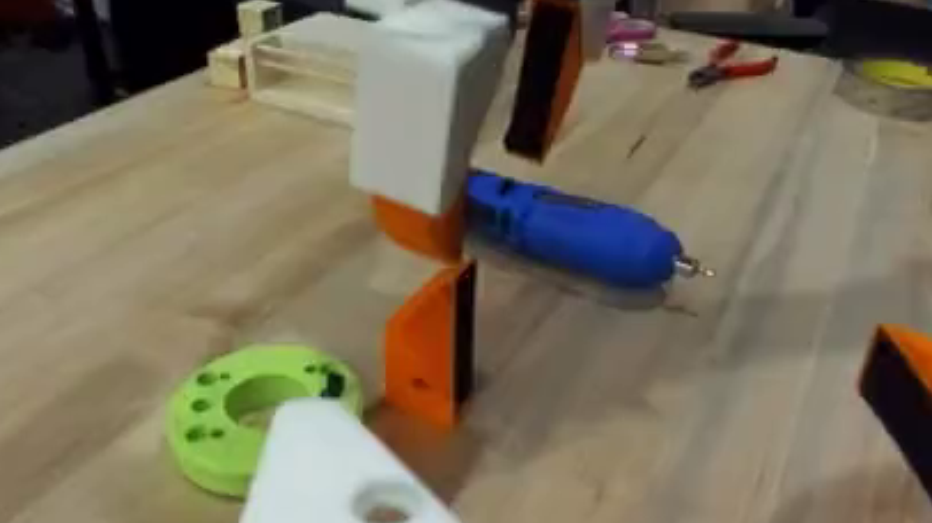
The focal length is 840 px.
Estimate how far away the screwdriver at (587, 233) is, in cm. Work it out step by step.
Real span ≈ 4.3 cm
Edge pixels: (577, 270), (597, 202)
Span in pixels = √((597 - 577)² + (270 - 202)²) = 71 px
Distance from the camera = focal length × real span / span in pixels = 840 × 4.3 / 71 = 50.9 cm
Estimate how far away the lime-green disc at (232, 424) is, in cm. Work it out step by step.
Real span ≈ 8.7 cm
Edge pixels: (176, 463), (330, 357)
Span in pixels = √((330 - 176)² + (463 - 357)²) = 187 px
Distance from the camera = focal length × real span / span in pixels = 840 × 8.7 / 187 = 39.1 cm
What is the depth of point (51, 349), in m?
0.444
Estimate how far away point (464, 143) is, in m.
0.267
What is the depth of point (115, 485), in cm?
36.7
